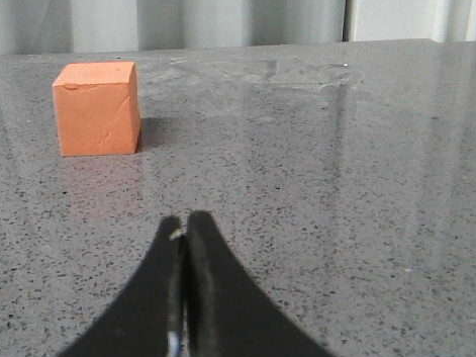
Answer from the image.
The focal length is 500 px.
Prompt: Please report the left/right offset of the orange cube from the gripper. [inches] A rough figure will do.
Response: 3 in to the left

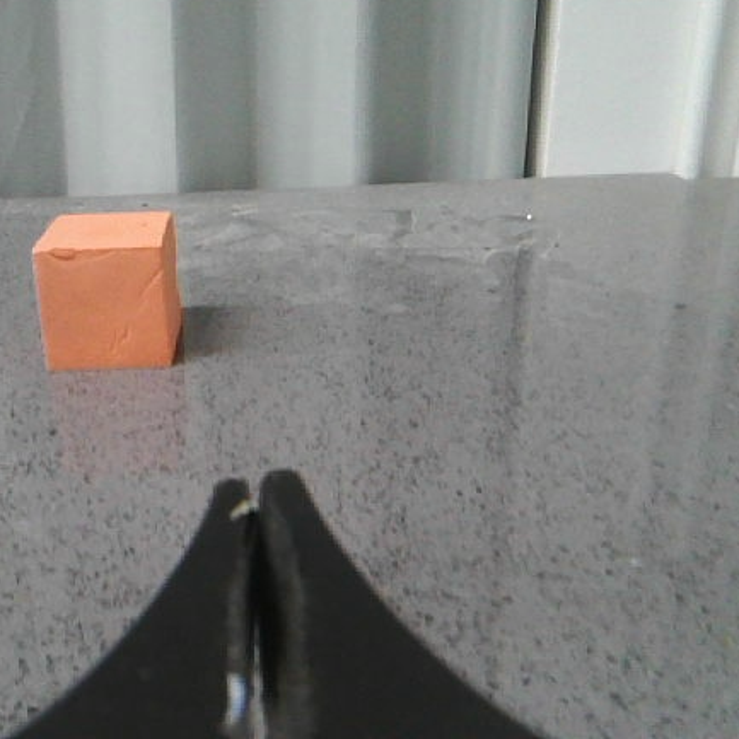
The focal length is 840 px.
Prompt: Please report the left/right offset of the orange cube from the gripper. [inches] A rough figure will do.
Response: 3 in to the left

